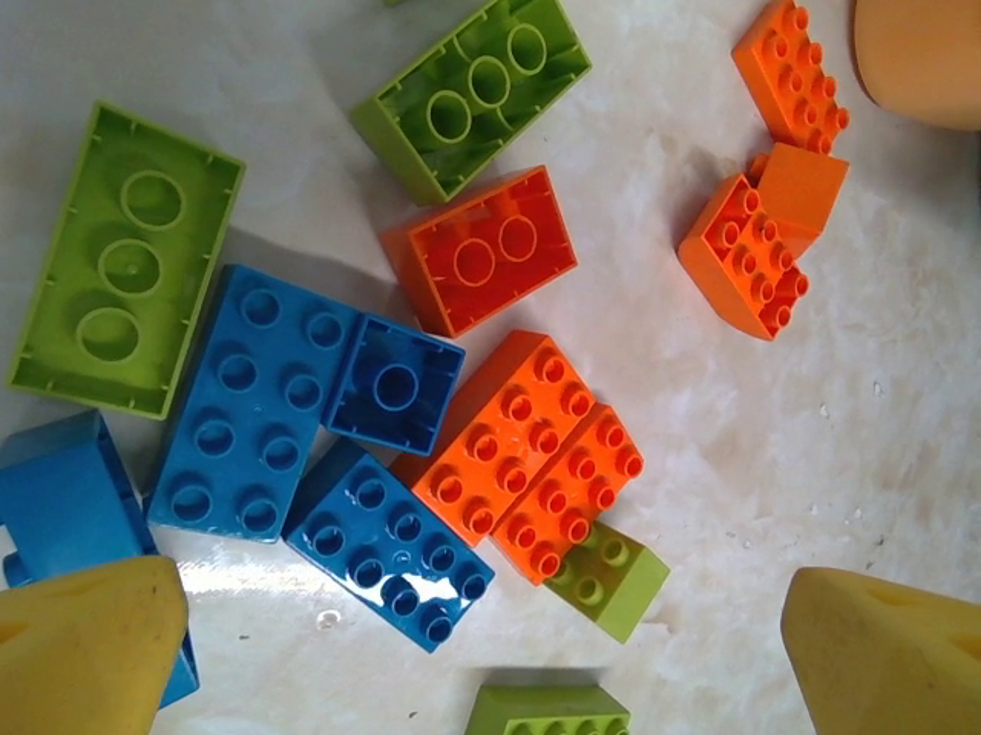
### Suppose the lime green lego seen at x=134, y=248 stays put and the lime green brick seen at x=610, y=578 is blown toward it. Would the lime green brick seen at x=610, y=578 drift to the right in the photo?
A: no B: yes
A

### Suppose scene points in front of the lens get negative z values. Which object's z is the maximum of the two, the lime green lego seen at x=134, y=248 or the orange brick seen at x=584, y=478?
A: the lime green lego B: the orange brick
A

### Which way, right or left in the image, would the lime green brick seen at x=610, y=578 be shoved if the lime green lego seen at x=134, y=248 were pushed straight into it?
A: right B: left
A

